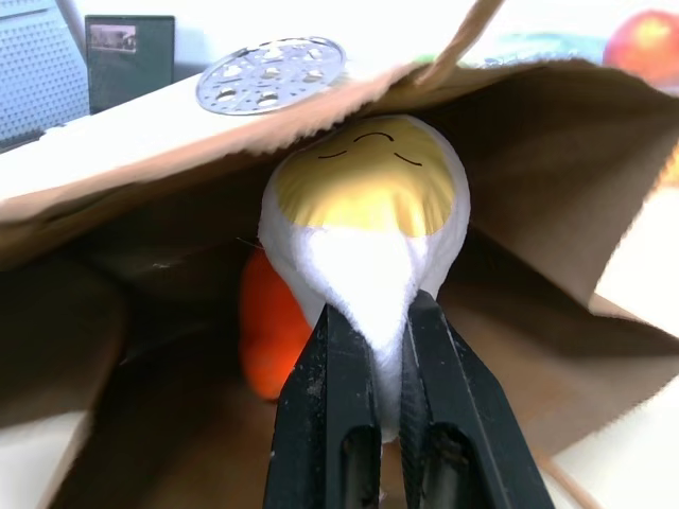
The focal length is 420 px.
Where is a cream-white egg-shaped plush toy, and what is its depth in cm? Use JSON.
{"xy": [364, 222], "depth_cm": 8.1}
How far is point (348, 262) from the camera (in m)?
0.08
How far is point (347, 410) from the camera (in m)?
0.06
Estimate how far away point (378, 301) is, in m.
0.07
